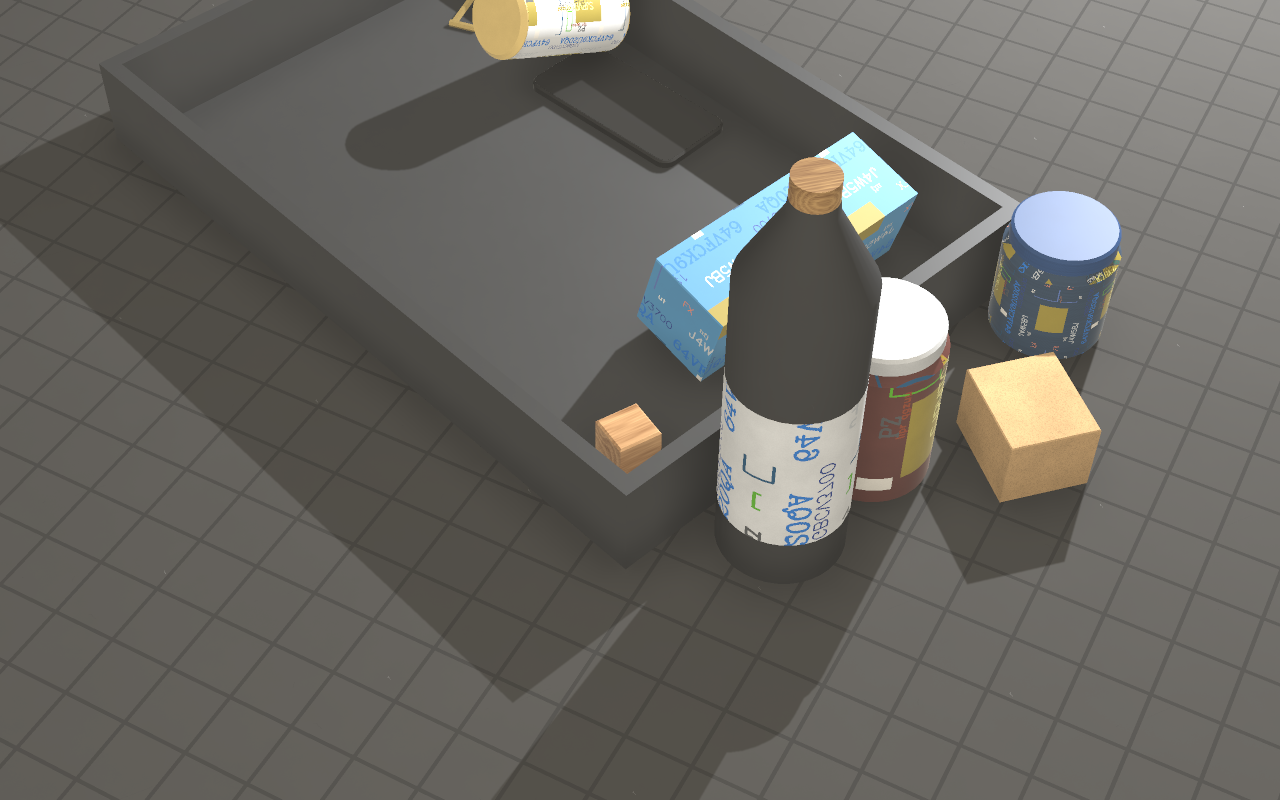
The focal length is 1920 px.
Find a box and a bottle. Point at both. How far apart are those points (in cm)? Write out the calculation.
Box: at (1027, 426), depth ≈ 127.4 cm
Bottle: at (795, 383), depth ≈ 111.3 cm
Gap across the image ≈ 16.9 cm
Depth gap = 127.4 − 111.3 = 16.1 cm
Distance = √(gap across the image² + depth gap²) = √(16.9² + 16.1²) = 23.3 cm
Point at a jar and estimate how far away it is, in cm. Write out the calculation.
Location: (1055, 274)
Edges: (1034, 355), (1075, 193)
Apparent size = √((1075 − 1034)² + (355 − 193)²) = 167 px
Physical size ≈ 11.9 cm
Distance from the camera = focal length × physical size ÷ apparent size = 1920 × 11.9 ÷ 167 = 136.8 cm
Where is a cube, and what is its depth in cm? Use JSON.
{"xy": [627, 438], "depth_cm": 128.9}
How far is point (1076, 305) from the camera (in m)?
1.346
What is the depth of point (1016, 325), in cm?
137.6
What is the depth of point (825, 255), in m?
1.067
